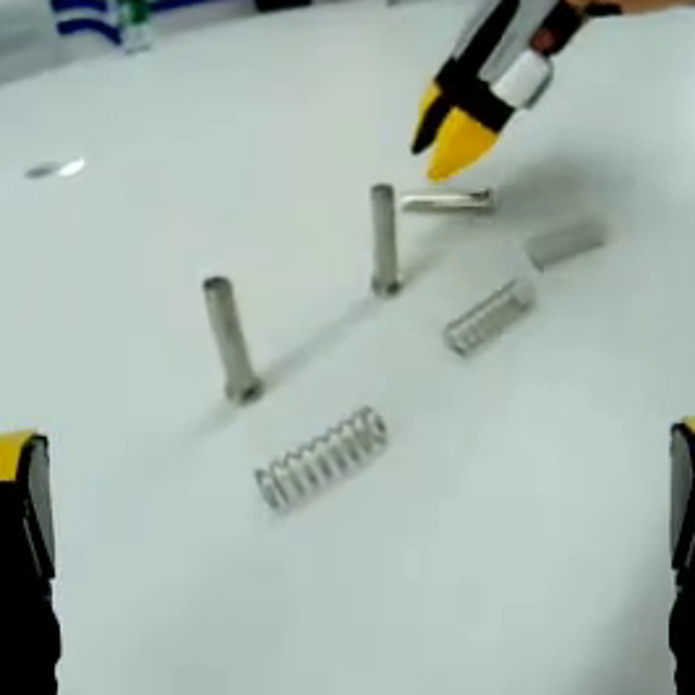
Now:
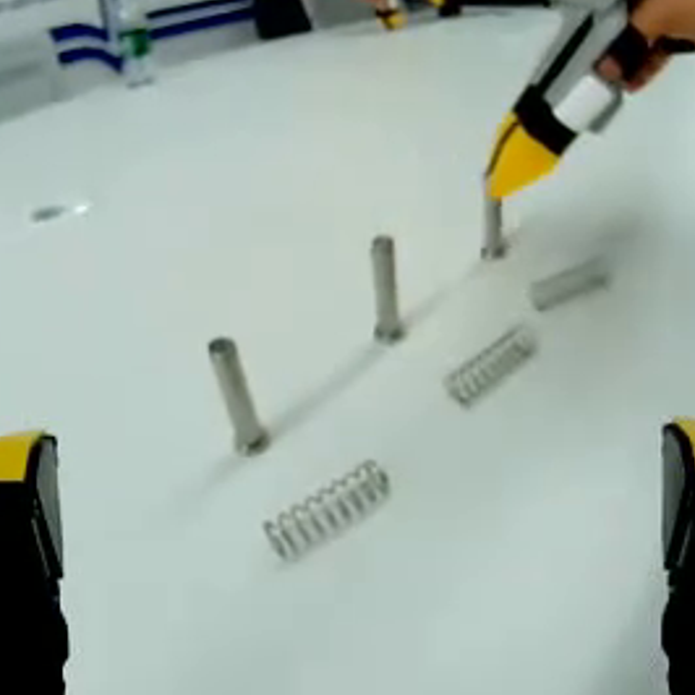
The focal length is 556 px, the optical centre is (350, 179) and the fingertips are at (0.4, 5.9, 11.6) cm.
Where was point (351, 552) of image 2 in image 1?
[347, 504]
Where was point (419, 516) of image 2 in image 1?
[416, 468]
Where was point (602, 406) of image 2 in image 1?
[601, 364]
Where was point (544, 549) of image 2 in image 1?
[546, 505]
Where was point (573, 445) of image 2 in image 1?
[573, 400]
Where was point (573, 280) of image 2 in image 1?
[569, 239]
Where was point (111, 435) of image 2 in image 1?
[100, 386]
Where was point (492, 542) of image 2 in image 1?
[492, 496]
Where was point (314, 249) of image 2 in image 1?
[305, 204]
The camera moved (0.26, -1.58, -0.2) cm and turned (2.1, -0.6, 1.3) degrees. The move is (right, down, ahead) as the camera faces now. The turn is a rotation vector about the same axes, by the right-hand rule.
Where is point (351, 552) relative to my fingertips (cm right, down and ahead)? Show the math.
Same point in image 1: (347, 504)
Lens distortion: too large to triangulate
Depth: about 16.8 cm
Right of the camera: about 0.0 cm
Down from the camera: about 13.5 cm
From the fingertips = (right, down, depth) - fingertips = (0.0, 13.5, 16.8) - (0.4, 5.9, 11.6) = (-0.4, 7.6, 5.2) cm
Between the fingers? no
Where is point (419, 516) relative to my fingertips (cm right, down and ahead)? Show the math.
Same point in image 1: (416, 468)
Lens distortion: too large to triangulate
Depth: about 18.1 cm
Right of the camera: about 2.6 cm
Down from the camera: about 12.7 cm
From the fingertips = (right, down, depth) - fingertips = (2.6, 12.7, 18.1) - (0.4, 5.9, 11.6) = (2.2, 6.8, 6.5) cm
Between the fingers? no
